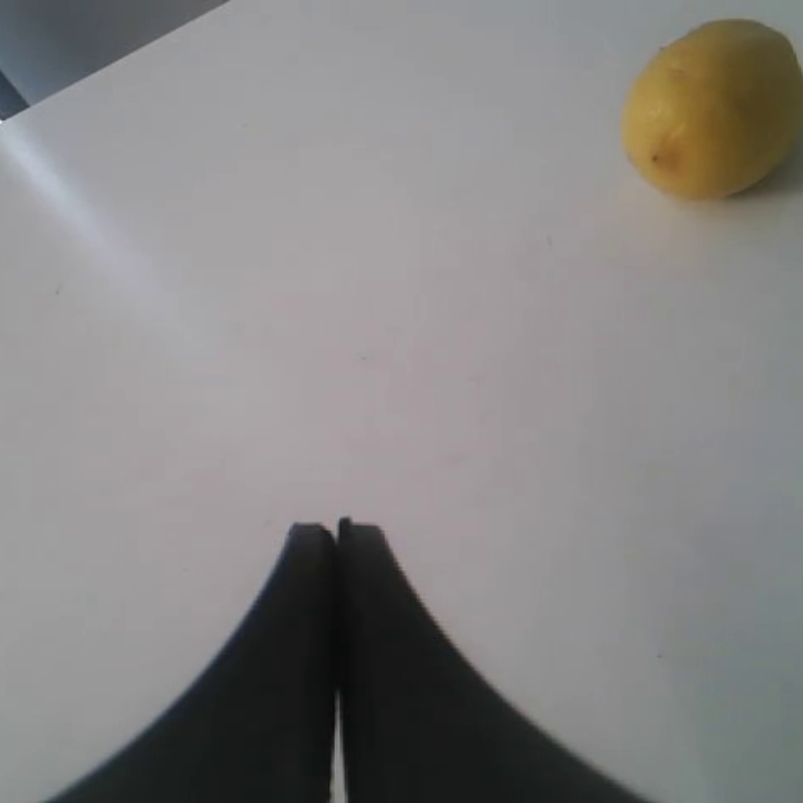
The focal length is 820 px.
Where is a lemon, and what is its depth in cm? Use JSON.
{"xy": [715, 109], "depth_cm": 26.7}
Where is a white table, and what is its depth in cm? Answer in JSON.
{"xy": [295, 335], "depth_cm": 36.1}
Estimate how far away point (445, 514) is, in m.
0.27
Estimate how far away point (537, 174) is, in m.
0.36
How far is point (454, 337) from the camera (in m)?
0.32
